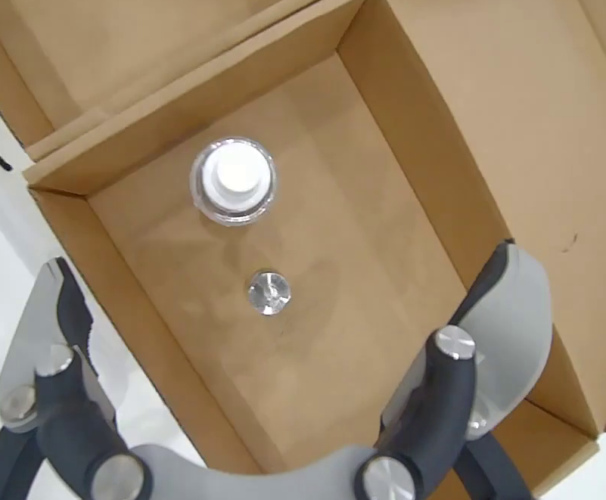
Measured from the camera, pixel (325,343) is 10.5in away.
Pixel (509,477) lies at roughly 3.2in from the camera.
Between pixel (163,55) and pixel (514,419), the one closer to the camera is pixel (163,55).
Seen from the camera, pixel (600,248) lies at a depth of 9.9in.
The depth of pixel (219,300) is 9.8in.
The camera depth at pixel (83,228) is 7.8in.
